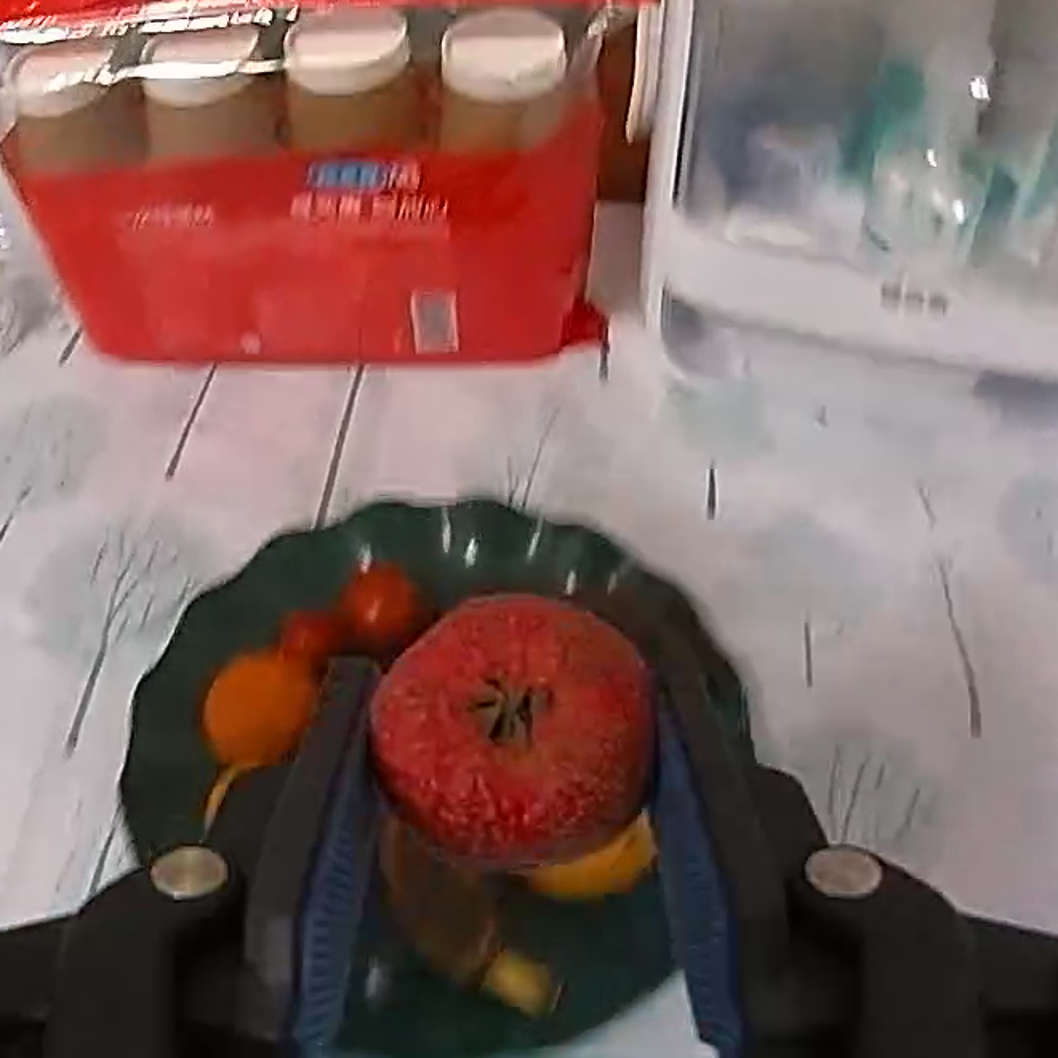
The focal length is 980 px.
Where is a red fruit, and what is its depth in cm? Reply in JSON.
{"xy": [511, 727], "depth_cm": 10.2}
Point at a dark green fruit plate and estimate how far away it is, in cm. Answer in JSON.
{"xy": [609, 957], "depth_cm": 30.1}
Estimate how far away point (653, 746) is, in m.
0.107
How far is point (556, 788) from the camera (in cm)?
9.9
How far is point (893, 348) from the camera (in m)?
0.427
